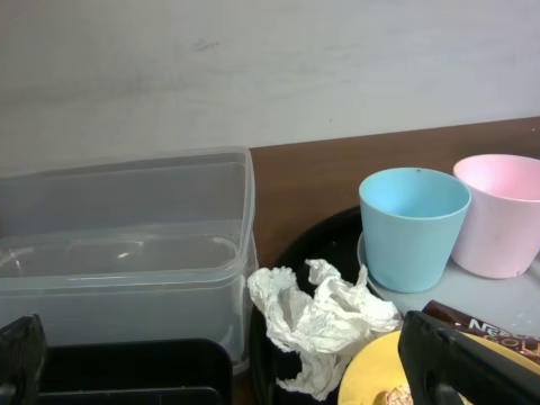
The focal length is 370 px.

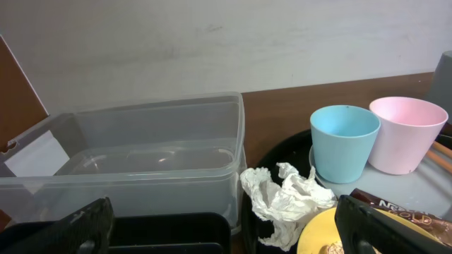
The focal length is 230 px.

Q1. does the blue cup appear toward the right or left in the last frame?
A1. right

